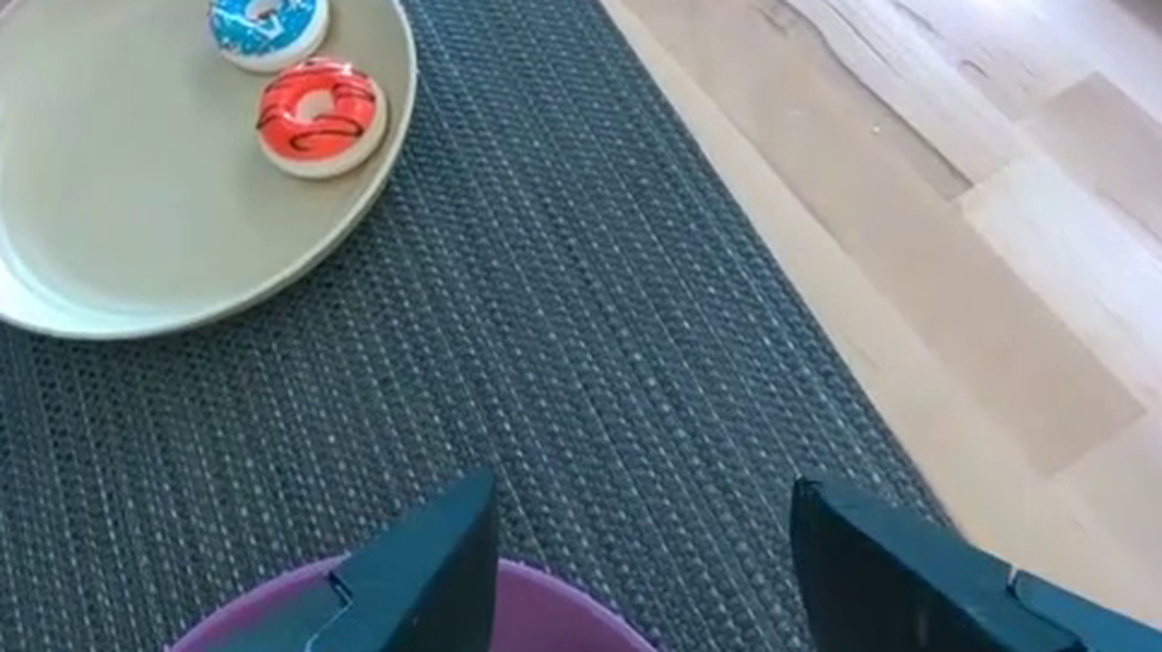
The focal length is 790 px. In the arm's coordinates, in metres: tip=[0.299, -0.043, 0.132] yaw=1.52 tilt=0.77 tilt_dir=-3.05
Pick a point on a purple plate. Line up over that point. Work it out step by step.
Purple plate: pixel (547, 602)
Going straight down, the gripper lands at: (685, 631)
Gap right in the picture ≈ -0.037 m
Gap up in the picture ≈ 0.005 m
Picture right, in the arm's axes = (cos(yaw), sin(yaw)) = (cos(1.52), sin(1.52)) = (0.051, 0.999)
Picture up, in the arm's axes = (-sin(yaw), cos(yaw)) = (-0.999, 0.051)
Move = gap right · picture right + gap up · picture up = -0.037 · (0.051, 0.999) + 0.005 · (-0.999, 0.051) = (-0.007, -0.037) m
New position = tip + move = (0.299, -0.043) + (-0.007, -0.037) = (0.292, -0.080) m
Distance to move = √((-0.007)² + (-0.037)²) = 0.038 m
Lined up before moving (within 0.02 m)? 0.038 ≥ 0.02, so no
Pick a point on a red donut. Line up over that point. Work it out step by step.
Red donut: pixel (321, 114)
Going straight down, the gripper lands at: (685, 631)
Gap right in the picture ≈ -0.128 m
Gap up in the picture ≈ 0.185 m
Picture right, in the arm's axes = (cos(yaw), sin(yaw)) = (cos(1.52), sin(1.52)) = (0.051, 0.999)
Picture up, in the arm's axes = (-sin(yaw), cos(yaw)) = (-0.999, 0.051)
Move = gap right · picture right + gap up · picture up = -0.128 · (0.051, 0.999) + 0.185 · (-0.999, 0.051) = (-0.191, -0.118) m
New position = tip + move = (0.299, -0.043) + (-0.191, -0.118) = (0.108, -0.161) m
Distance to move = √((-0.191)² + (-0.118)²) = 0.225 m
Lined up before moving (within 0.02 m)? 0.225 ≥ 0.02, so no
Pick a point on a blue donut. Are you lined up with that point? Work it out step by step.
Blue donut: pixel (268, 10)
Going straight down, the gripper lands at: (685, 631)
Gap right in the picture ≈ -0.156 m
Gap up in the picture ≈ 0.238 m
Picture right, in the arm's axes = (cos(yaw), sin(yaw)) = (cos(1.52), sin(1.52)) = (0.051, 0.999)
Picture up, in the arm's axes = (-sin(yaw), cos(yaw)) = (-0.999, 0.051)
Move = gap right · picture right + gap up · picture up = -0.156 · (0.051, 0.999) + 0.238 · (-0.999, 0.051) = (-0.246, -0.144) m
New position = tip + move = (0.299, -0.043) + (-0.246, -0.144) = (0.053, -0.187) m
Distance to move = √((-0.246)² + (-0.144)²) = 0.285 m
Lined up (within 0.02 m)? 0.285 ≥ 0.02, so no
